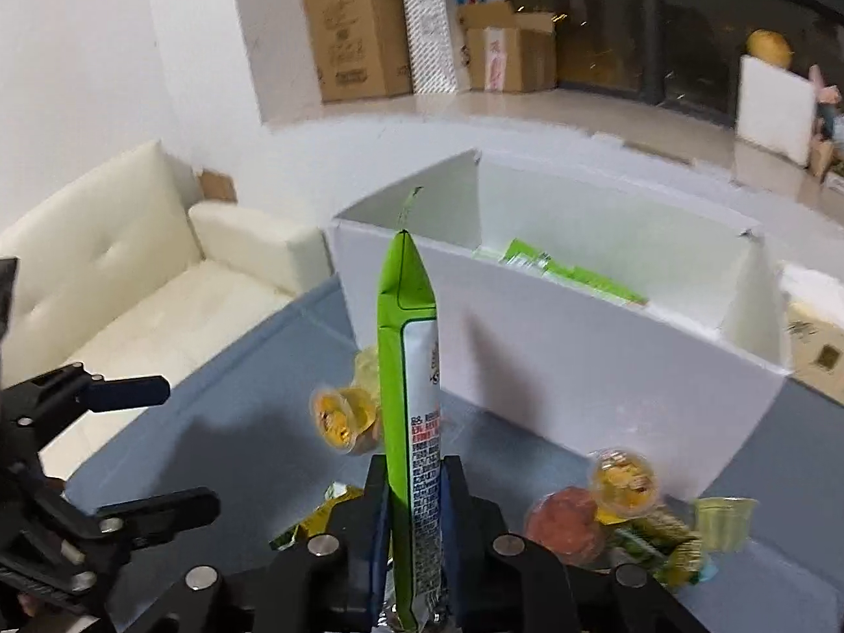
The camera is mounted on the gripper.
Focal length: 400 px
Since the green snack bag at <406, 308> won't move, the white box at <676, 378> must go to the left in the image to meet it.
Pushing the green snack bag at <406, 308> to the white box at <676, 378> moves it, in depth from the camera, farther
